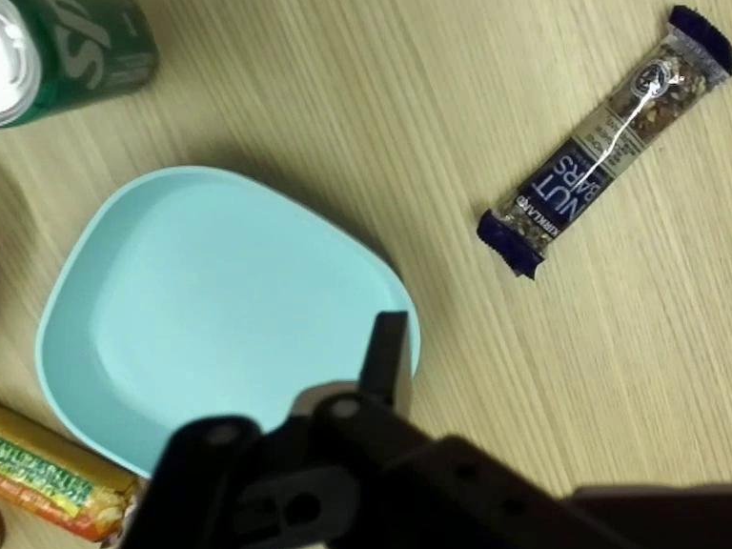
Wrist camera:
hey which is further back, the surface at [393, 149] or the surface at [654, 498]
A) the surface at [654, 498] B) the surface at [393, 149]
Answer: B) the surface at [393, 149]
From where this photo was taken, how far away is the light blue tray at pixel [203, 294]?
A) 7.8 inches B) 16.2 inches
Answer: B) 16.2 inches
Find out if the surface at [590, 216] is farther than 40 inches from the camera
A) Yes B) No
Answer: B) No
